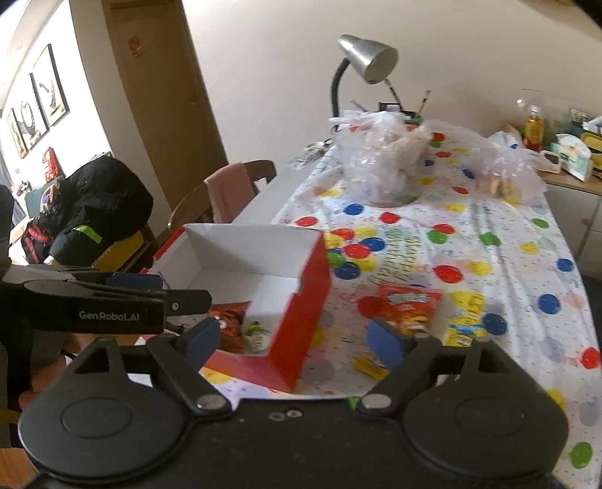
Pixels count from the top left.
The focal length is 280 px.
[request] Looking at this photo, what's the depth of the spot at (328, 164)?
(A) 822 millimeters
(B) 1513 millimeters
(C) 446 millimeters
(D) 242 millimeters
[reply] A
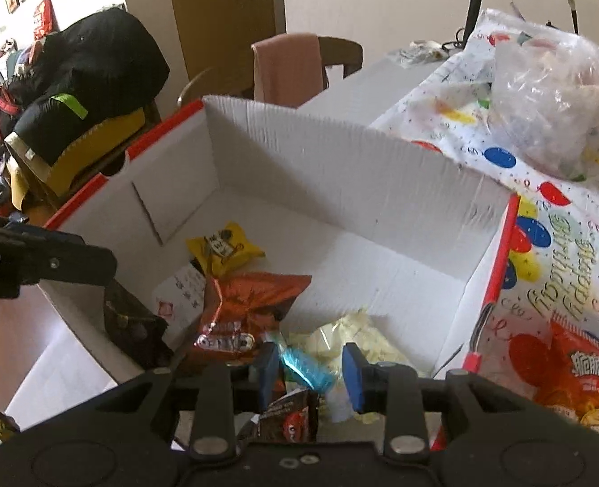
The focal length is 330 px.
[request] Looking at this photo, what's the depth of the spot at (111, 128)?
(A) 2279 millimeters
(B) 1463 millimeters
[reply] B
